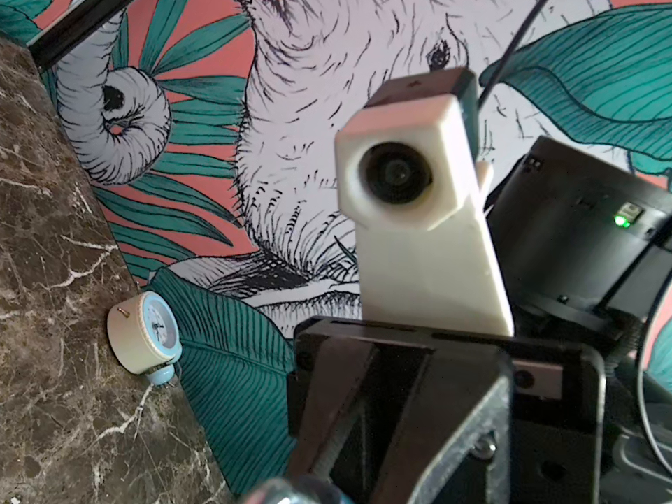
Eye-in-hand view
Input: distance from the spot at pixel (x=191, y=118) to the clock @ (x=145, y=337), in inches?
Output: Approx. 12.9 in
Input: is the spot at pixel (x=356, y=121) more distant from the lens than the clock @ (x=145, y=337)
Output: No
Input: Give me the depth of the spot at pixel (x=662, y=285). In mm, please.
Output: Approx. 234 mm
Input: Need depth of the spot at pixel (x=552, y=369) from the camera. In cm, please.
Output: Approx. 16.7 cm
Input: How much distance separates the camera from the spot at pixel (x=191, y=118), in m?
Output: Approx. 0.674 m
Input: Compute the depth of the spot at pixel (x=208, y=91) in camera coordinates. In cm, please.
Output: Approx. 67.0 cm
